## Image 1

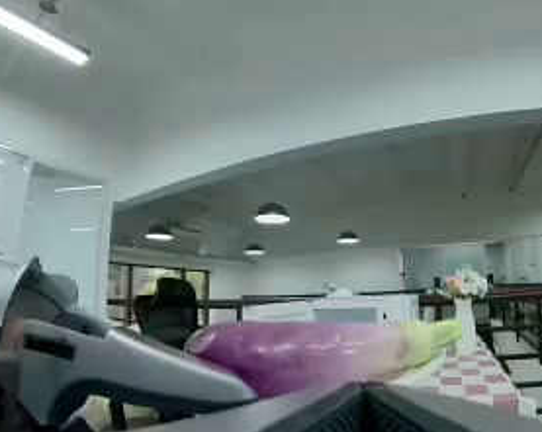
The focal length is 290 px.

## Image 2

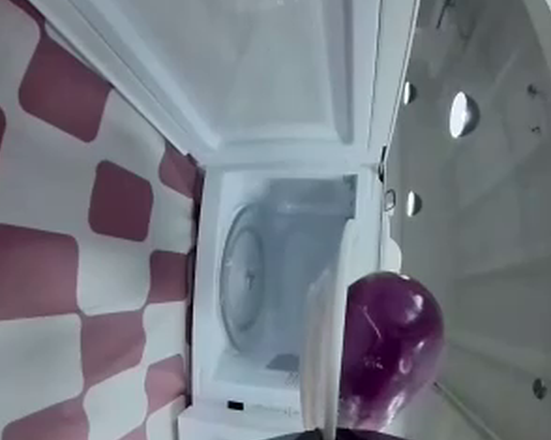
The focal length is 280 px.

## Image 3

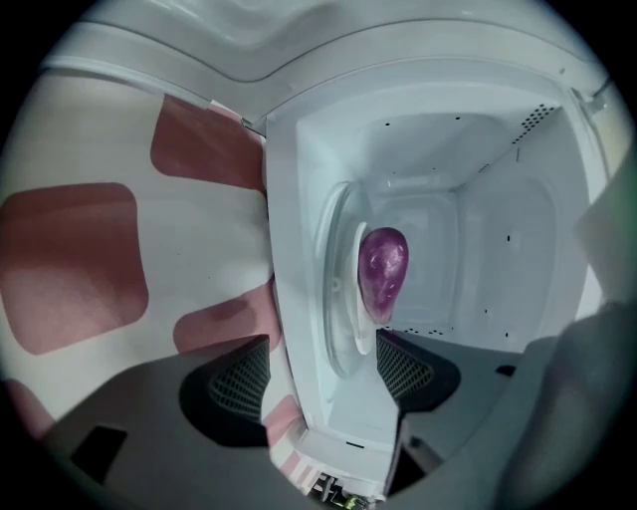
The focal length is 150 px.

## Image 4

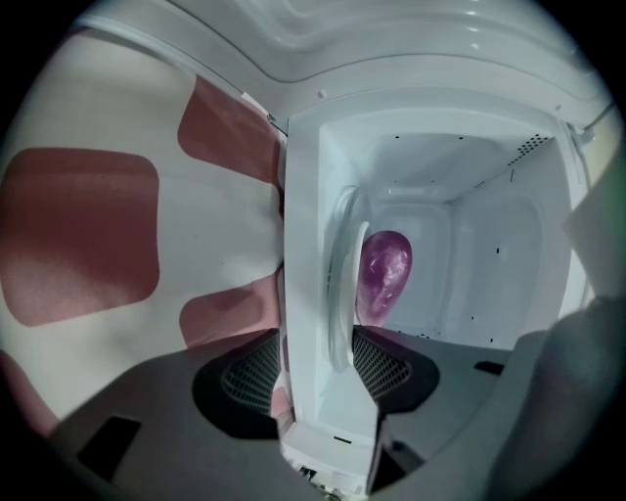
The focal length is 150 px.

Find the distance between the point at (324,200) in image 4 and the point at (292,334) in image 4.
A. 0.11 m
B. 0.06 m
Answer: A.
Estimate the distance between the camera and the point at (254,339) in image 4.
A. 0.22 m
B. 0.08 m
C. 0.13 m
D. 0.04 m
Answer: B.
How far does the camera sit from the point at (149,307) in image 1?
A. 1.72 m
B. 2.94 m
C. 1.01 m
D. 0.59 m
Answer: A.
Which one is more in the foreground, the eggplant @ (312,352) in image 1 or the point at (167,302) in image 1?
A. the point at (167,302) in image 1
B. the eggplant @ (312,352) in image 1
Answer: B.
